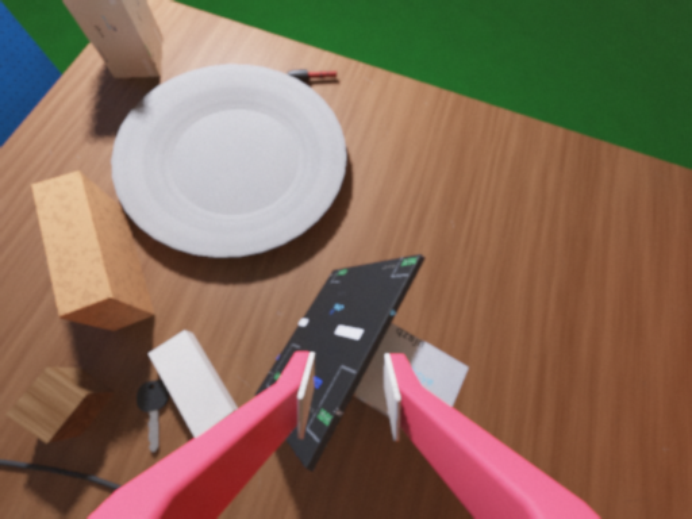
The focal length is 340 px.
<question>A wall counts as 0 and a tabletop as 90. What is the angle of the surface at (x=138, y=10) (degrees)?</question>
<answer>0 deg</answer>
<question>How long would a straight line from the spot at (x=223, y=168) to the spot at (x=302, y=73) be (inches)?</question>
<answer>5.0 inches</answer>
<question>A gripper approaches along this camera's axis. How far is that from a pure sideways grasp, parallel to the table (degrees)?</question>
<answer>70 deg</answer>
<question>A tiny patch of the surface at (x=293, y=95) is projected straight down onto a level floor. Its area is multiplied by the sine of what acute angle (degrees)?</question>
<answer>75 deg</answer>
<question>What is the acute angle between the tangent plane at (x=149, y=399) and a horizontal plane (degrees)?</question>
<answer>0 deg</answer>
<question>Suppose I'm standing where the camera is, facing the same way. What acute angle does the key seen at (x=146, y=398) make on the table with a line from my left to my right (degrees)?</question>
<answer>79 deg</answer>
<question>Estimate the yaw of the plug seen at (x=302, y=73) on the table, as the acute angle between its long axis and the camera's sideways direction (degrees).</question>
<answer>8 deg</answer>
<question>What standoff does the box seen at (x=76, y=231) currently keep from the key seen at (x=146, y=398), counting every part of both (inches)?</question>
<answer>1.8 inches</answer>
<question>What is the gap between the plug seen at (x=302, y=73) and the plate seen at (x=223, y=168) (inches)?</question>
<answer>0.4 inches</answer>
